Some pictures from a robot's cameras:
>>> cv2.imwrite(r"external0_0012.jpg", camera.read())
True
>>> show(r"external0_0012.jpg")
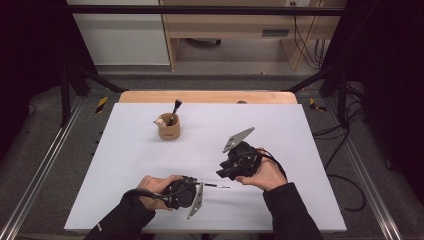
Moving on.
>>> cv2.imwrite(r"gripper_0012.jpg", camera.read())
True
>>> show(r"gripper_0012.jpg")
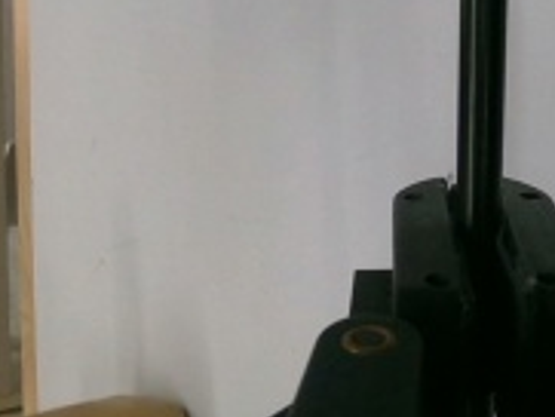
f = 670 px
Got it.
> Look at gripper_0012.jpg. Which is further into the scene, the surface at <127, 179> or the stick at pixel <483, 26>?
The surface at <127, 179>, by depth.
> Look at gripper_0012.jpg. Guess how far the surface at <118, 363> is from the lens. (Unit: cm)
I'd say 35.7 cm.
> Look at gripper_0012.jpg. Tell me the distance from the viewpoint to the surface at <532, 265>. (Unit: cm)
Roughly 7.5 cm from the viewpoint.
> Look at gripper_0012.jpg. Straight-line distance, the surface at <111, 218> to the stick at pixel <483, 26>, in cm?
About 29.8 cm.
